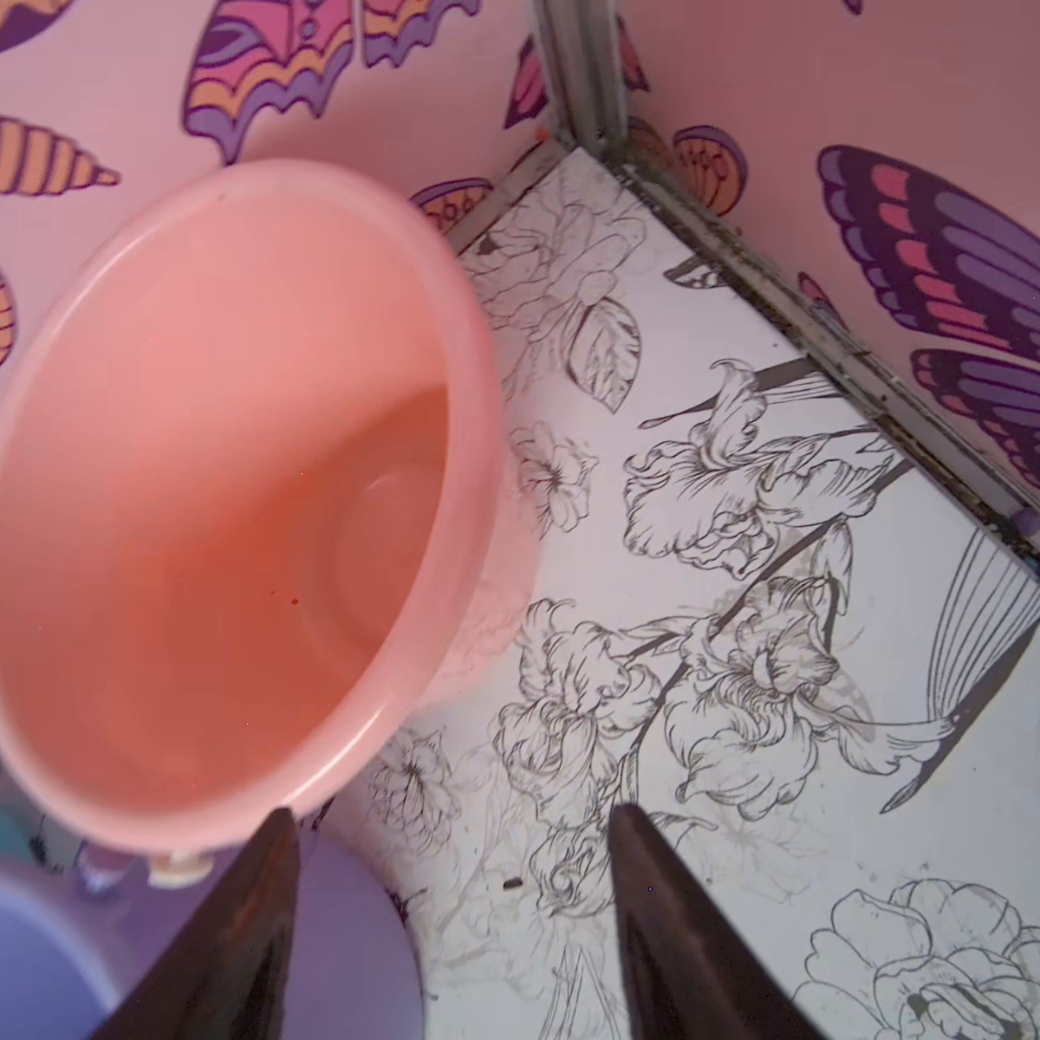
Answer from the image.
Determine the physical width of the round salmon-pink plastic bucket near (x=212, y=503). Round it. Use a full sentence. The estimated width of the round salmon-pink plastic bucket near (x=212, y=503) is 8 inches.
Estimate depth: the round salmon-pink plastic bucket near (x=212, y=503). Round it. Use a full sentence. The range from the camera to the round salmon-pink plastic bucket near (x=212, y=503) is 12 inches.
